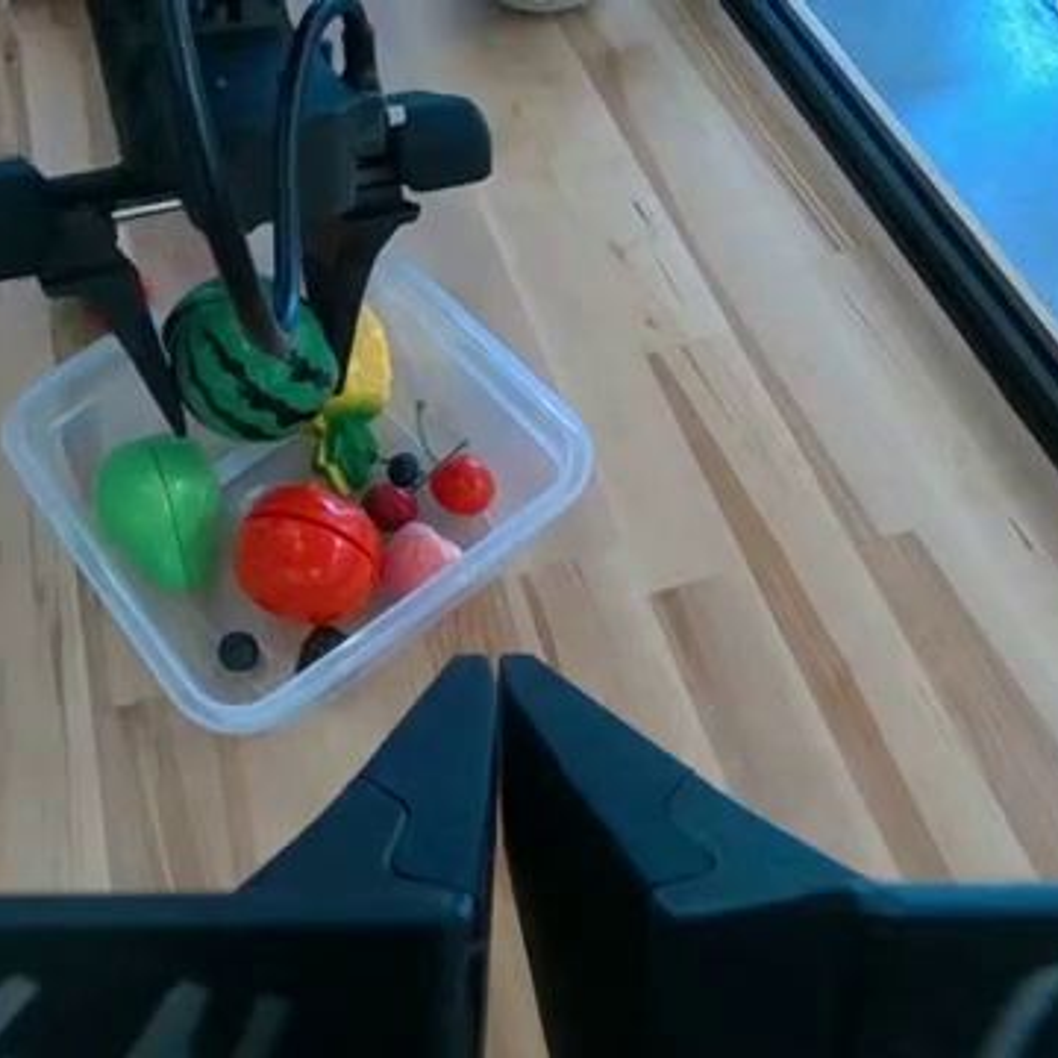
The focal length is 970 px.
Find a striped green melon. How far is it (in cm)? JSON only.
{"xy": [254, 395], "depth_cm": 33.7}
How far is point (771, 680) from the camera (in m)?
0.36
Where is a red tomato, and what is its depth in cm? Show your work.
Location: (307, 533)
Endpoints: (236, 553), (380, 553)
Span in the image = 380 - 236 = 144 px
Real span ≈ 5.3 cm
Depth = focal length × real span / span in the image = 970 × 5.3 / 144 = 35.7 cm
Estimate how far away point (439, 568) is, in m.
0.37
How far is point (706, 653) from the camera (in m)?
0.37
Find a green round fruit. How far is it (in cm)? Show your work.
Location: (154, 486)
Endpoints: (158, 436), (158, 586)
Span in the image = 586 - 436 = 150 px
Real span ≈ 5.9 cm
Depth = focal length × real span / span in the image = 970 × 5.9 / 150 = 38.2 cm
